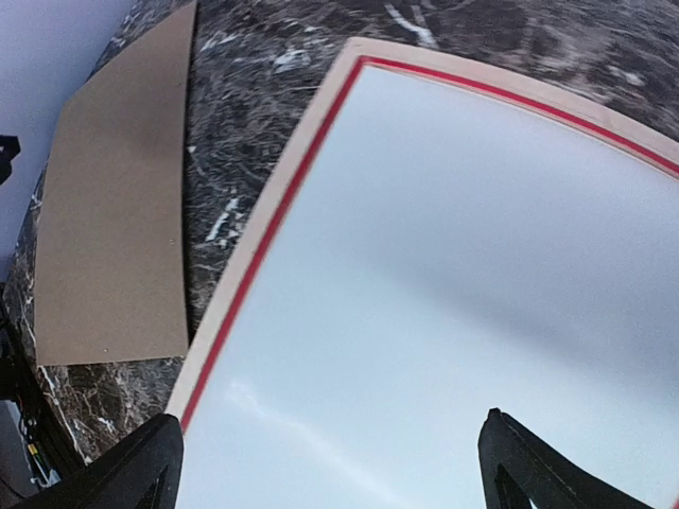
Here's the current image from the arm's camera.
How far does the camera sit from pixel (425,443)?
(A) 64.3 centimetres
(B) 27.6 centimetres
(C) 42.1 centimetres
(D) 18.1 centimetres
D
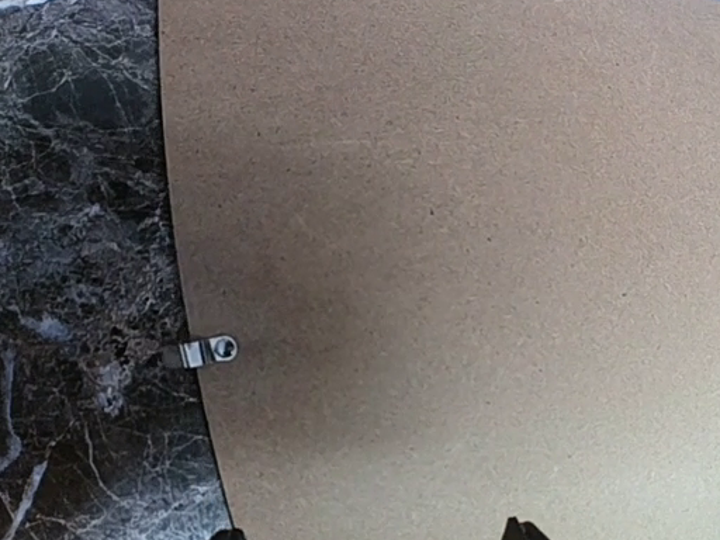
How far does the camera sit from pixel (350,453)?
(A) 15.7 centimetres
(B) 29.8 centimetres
A
